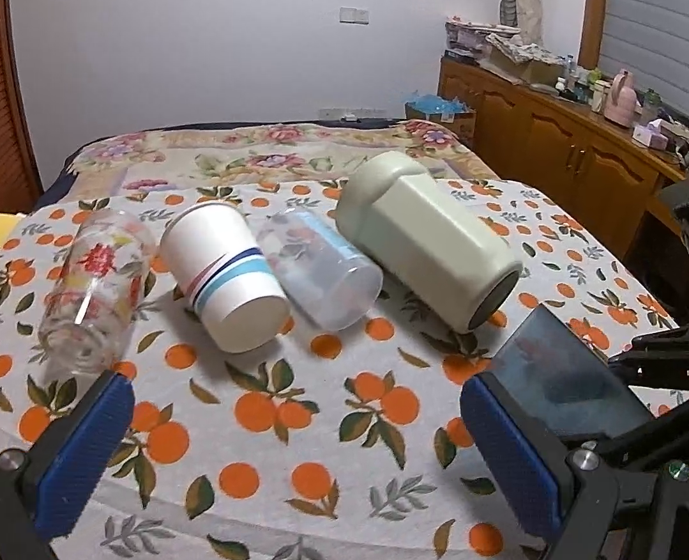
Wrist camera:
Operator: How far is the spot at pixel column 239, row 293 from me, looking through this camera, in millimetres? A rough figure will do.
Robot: 217
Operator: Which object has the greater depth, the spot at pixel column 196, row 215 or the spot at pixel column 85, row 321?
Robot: spot at pixel column 196, row 215
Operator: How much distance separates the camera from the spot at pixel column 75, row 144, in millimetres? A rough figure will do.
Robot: 1775
